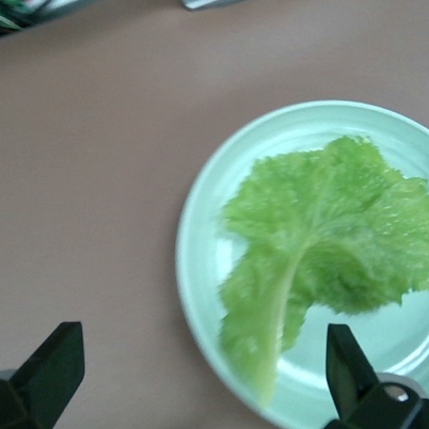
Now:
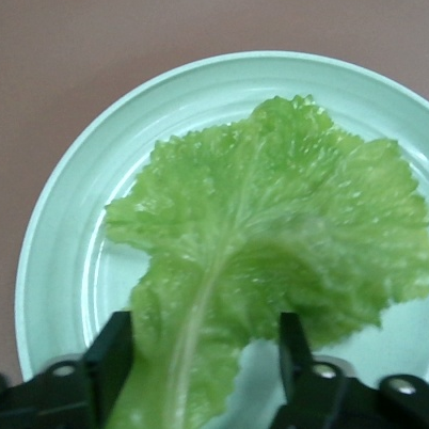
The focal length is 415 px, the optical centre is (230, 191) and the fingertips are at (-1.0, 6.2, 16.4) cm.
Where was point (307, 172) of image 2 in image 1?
[360, 192]
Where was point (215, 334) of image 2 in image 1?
[293, 297]
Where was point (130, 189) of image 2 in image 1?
[237, 193]
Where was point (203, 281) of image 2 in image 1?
[288, 263]
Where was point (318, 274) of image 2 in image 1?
[365, 268]
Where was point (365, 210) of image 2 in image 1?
[399, 226]
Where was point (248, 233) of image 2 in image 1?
[320, 235]
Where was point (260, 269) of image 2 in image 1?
[324, 258]
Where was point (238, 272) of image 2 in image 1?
[310, 259]
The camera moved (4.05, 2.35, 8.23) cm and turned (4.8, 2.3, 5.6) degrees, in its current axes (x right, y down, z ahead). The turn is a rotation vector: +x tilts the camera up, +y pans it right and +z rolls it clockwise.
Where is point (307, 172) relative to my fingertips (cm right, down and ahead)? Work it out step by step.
In image 1: (360, 192)
Lens distortion: small
With the camera's turn undone = (360, 192) rotated by (-4.8, -2.3, -5.6) degrees = (343, 215)
Shift in y = 215 - 172 = 43 px
Pixels from centre = 215 - 191 = 24 px
Depth = (focal length * move down - pixels from centre * move ahead) / shift = (415 * 2.35 - 24 * 8.23) / 43 = (975.25 - 197.52) / 43 = 777.73 / 43 = 18.1 cm
Right of the camera = (x - centre x) * depth / focal length = (307 - 230) * 18.1 / 415 = 3.4 cm
Down from the camera = (y - centre y) * depth / focal length = (172 - 191) * 18.1 / 415 = -0.8 cm
Offset = (right, down, depth) - fingertips = (3.4, -0.8, 18.1) - (-1.0, 6.2, 16.4) = (4.4, -7.0, 1.7) cm
Is that point where the fingertips would close? no
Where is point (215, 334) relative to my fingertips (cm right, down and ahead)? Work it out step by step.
In image 1: (293, 297)
Lens distortion: small
With the camera's turn undone = (293, 297) rotated by (-4.8, -2.3, -5.6) degrees = (289, 328)
Shift in x = 289 - 215 = 74 px
Pixels from centre = 289 - 230 = 59 px
Depth = (focal length * move right - pixels from centre * move ahead) / shift = (415 * 4.05 - 59 * 8.23) / 74 = (1680.75 - 485.57) / 74 = 1195.18 / 74 = 16.2 cm
Right of the camera = (x - centre x) * depth / focal length = (215 - 230) * 16.2 / 415 = -0.6 cm
Down from the camera = (y - centre y) * depth / focal length = (334 - 191) * 16.2 / 415 = 5.6 cm
Offset = (right, down, depth) - fingertips = (-0.6, 5.6, 16.2) - (-1.0, 6.2, 16.4) = (0.4, -0.6, -0.2) cm
Is that point where the fingertips would close? yes
